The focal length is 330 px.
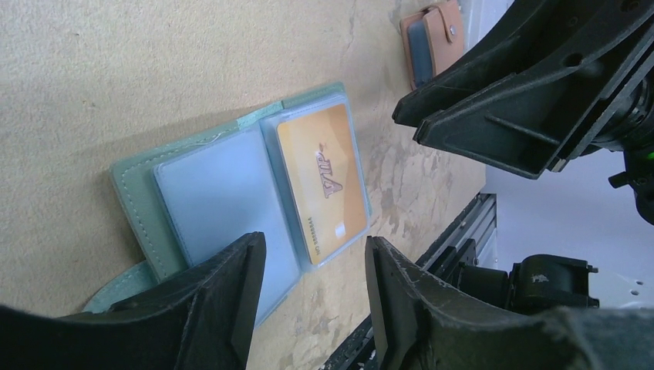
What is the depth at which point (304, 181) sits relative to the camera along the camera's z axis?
0.187 metres

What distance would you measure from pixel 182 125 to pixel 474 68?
16.2 centimetres

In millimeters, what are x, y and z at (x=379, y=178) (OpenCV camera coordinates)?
(43, -7, 292)

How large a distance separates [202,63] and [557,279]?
416mm

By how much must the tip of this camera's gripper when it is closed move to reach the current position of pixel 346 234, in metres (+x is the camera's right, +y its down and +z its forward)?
(0.017, 0.007, 0.069)

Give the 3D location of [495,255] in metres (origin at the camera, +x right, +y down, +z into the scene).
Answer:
(0.345, 0.145, 0.695)

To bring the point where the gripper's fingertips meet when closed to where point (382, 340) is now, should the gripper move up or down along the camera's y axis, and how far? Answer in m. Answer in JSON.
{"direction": "down", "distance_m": 0.029}

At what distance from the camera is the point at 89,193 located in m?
0.118

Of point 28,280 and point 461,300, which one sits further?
point 28,280

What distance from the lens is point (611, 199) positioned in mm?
566

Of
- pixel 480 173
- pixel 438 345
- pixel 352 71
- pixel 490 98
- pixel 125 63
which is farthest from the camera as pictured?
pixel 480 173

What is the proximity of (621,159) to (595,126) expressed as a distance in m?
0.491

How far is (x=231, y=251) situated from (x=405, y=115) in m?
0.127

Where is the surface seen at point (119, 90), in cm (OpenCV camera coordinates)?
(-8.0, -3.6, 12.4)

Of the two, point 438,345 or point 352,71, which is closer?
point 438,345

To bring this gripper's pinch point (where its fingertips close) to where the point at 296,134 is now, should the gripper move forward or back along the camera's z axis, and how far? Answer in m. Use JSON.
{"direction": "forward", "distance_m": 0.031}

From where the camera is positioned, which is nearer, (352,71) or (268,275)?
(268,275)

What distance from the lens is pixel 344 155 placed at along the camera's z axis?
0.683 feet

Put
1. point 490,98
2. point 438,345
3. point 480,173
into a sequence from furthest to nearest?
point 480,173 > point 490,98 > point 438,345

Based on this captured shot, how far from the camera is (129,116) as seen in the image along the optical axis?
127mm

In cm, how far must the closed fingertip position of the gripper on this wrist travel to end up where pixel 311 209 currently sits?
4.6

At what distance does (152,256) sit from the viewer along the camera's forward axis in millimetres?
124

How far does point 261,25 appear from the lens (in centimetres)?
17.9

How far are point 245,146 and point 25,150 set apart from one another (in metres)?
0.077

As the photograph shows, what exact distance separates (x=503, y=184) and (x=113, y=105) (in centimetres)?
69.4

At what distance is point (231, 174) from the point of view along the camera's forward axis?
0.148 meters

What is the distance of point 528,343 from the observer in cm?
3.8
